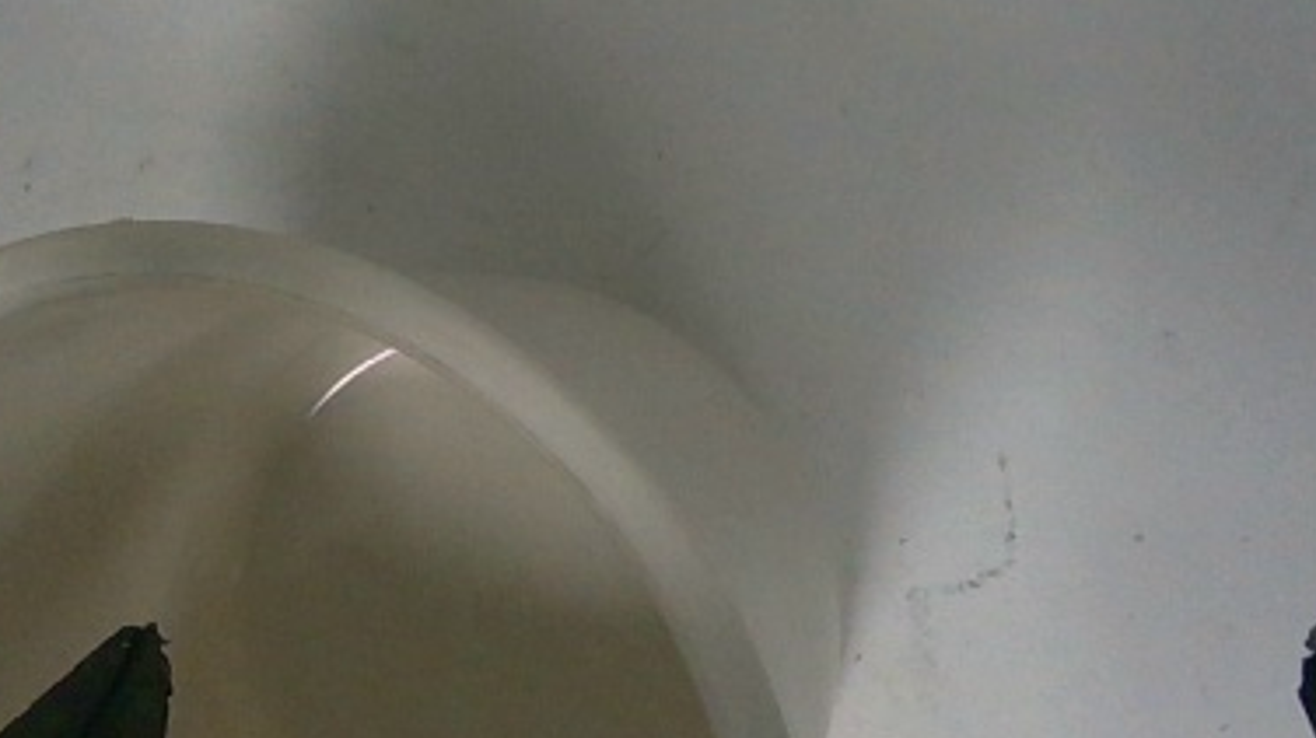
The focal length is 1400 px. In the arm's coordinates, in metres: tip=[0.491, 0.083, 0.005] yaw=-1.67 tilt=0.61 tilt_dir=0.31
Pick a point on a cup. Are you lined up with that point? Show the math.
Cup: at (488, 582)
Spot straight below the gripper: (674, 633)
Error right in the picture ≈ -0.041 m
Error up in the picture ≈ -0.010 m (measured parallel to the ground, though from here the point appears above the landing spot)
Picture right, in the arm's axes = (cos(yaw), sin(yaw)) = (cos(-1.67), sin(-1.67)) = (-0.099, -0.995)
Picture up, in the arm's axes = (-sin(yaw), cos(yaw)) = (0.995, -0.099)
Move = error right × picture right + error up × picture up = -0.041 × (-0.099, -0.995) + (-0.010) × (0.995, -0.099) = (-0.006, 0.042) m
New position = tip + move = (0.491, 0.083) + (-0.006, 0.042) = (0.485, 0.125) m
Distance to move = √((-0.006)² + 0.042²) = 0.042 m
Lined up (within 0.02 m)? 0.042 ≥ 0.02, so no
